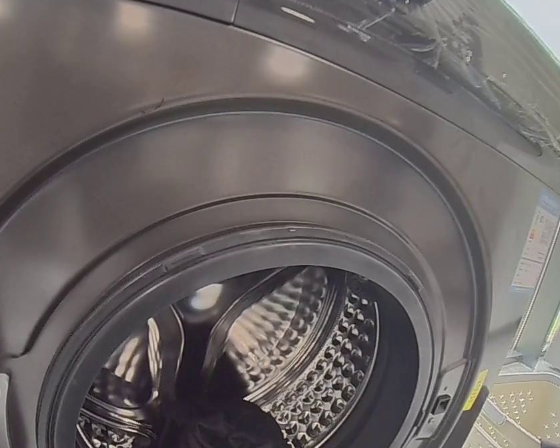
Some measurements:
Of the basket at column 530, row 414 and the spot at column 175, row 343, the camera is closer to the spot at column 175, row 343.
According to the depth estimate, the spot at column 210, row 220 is 177 mm from the camera.
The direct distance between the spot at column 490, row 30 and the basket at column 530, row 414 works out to 955 mm.
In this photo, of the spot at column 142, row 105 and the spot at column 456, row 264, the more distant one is the spot at column 456, row 264.
